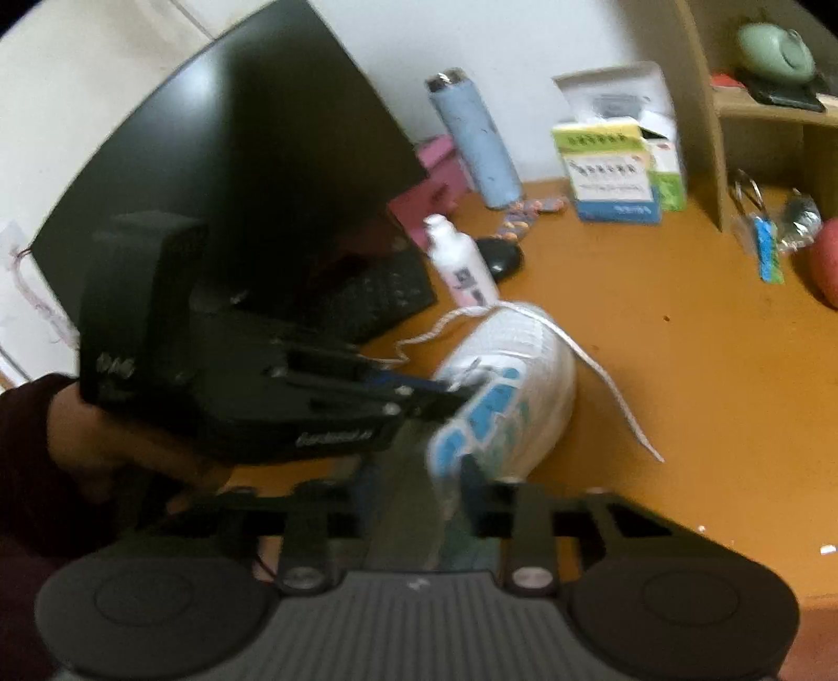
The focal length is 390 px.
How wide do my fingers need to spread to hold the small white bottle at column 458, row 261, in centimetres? My estimate is 4.3 centimetres.
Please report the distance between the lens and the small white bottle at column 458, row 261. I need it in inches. Close to 14.0 inches.
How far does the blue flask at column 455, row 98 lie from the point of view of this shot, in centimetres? 41.8 centimetres, roughly.
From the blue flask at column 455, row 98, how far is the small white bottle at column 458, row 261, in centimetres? About 26.0 centimetres, straight-line.
